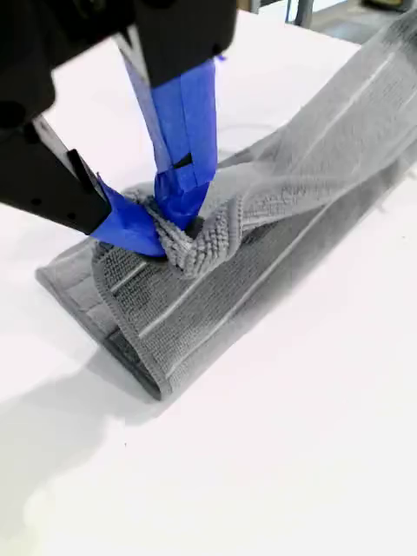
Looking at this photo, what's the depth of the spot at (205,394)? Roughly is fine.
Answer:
0.21 metres.
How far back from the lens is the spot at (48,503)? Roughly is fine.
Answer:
0.18 metres.
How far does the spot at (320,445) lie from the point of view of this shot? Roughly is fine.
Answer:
0.19 metres.
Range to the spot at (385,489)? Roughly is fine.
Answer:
0.18 metres.
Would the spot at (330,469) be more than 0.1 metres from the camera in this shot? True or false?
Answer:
True.
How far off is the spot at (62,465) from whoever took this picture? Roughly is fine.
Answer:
0.19 metres.
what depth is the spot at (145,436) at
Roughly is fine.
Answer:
0.20 metres.
